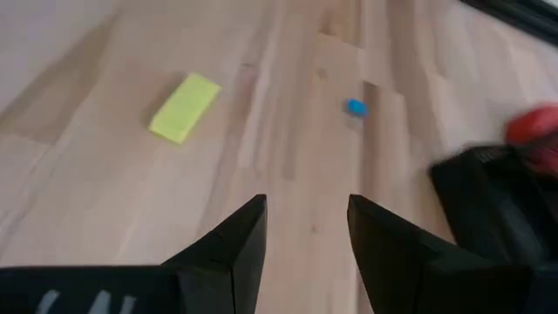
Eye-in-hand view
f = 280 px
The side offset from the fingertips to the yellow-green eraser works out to 7.3 cm left.
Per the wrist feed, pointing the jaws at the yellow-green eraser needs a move up.
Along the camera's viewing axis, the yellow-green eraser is 17.5 cm out.
